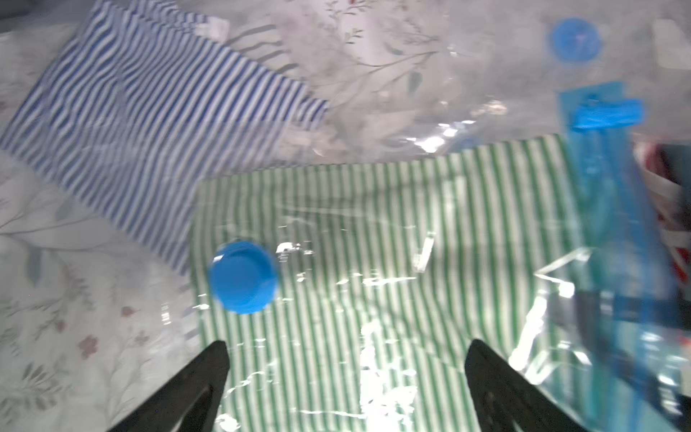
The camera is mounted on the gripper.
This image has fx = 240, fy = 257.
To place the round blue valve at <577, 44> at the blue-striped garment at <149, 111>, which direction across the image would it travel, left or right?
Left.
Assuming the round blue valve stays put, should the blue-striped garment at <149, 111> be carried down or up in the picture to reach it?
Up.
